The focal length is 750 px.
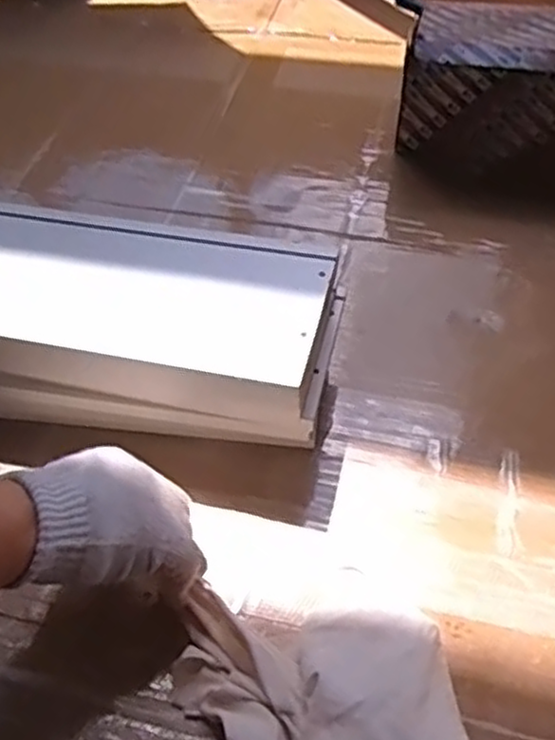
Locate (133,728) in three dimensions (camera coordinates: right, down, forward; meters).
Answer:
(-0.085, 0.210, 0.426)

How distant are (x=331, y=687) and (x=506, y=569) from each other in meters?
0.164

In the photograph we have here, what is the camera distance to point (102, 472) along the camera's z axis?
42.9 cm

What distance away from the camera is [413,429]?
0.599 m

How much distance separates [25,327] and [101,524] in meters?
0.178

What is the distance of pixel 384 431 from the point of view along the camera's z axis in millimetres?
593

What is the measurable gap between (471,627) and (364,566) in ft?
0.254

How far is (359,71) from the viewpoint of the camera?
3.343 feet

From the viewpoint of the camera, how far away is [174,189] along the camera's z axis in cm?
80.4

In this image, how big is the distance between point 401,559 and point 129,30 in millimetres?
939

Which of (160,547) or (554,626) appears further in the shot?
(554,626)

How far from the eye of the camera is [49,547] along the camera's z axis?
0.383 meters

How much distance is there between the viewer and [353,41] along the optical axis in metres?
1.071

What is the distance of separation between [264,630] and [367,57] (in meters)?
0.813

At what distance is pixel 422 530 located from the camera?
1.731ft

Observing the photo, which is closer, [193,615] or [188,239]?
[193,615]

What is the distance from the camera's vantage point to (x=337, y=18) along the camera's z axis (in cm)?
109.2

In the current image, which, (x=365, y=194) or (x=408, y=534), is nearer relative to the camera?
(x=408, y=534)

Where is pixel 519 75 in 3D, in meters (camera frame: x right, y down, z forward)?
(0.237, -0.289, 0.784)

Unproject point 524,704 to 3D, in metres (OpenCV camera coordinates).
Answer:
(0.144, 0.197, 0.444)

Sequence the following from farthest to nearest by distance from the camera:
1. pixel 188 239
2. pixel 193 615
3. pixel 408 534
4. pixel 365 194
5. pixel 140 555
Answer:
pixel 365 194 → pixel 188 239 → pixel 408 534 → pixel 193 615 → pixel 140 555

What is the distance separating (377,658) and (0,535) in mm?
218

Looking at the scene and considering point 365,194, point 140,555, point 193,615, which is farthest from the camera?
point 365,194
